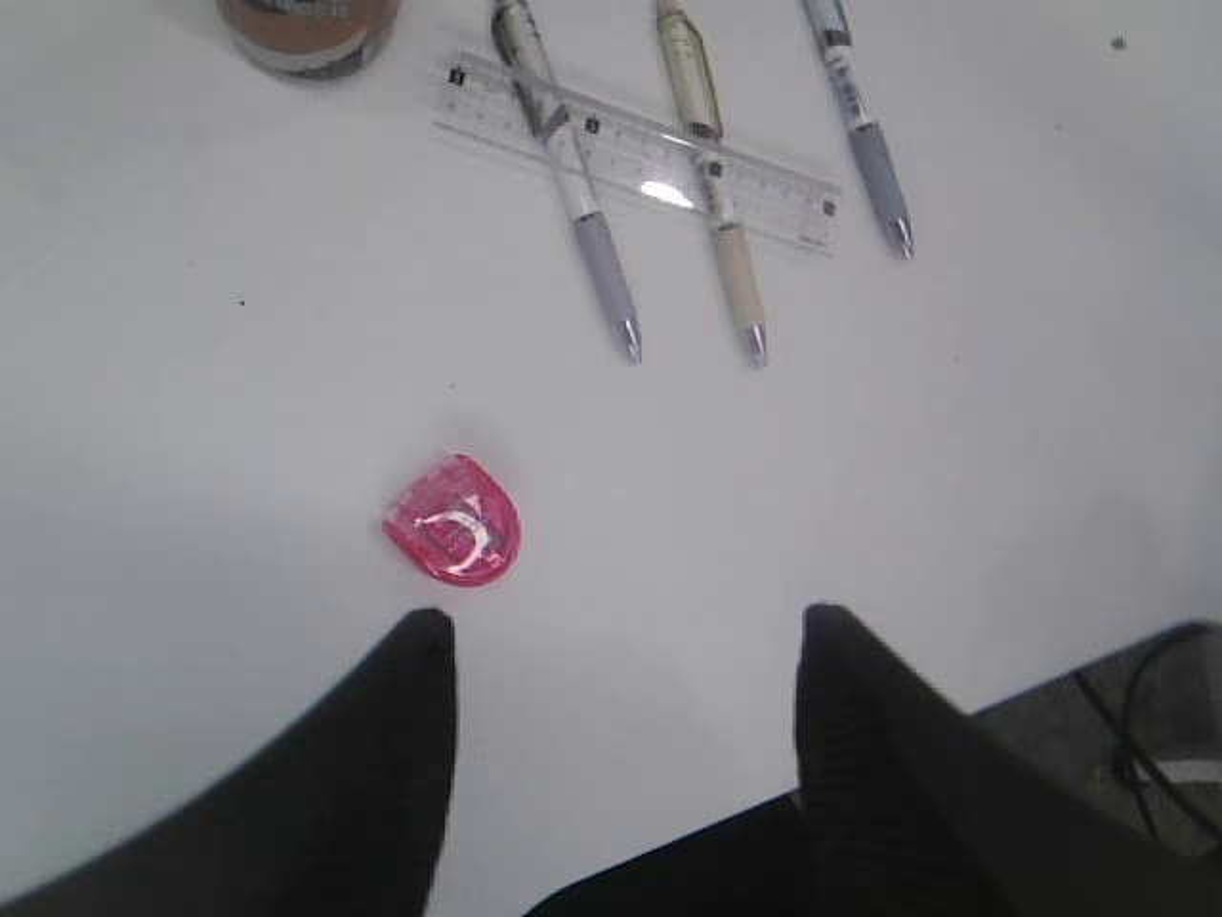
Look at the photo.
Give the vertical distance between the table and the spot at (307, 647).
about 0 mm

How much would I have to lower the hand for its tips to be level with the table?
about 208 mm

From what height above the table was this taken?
about 323 mm

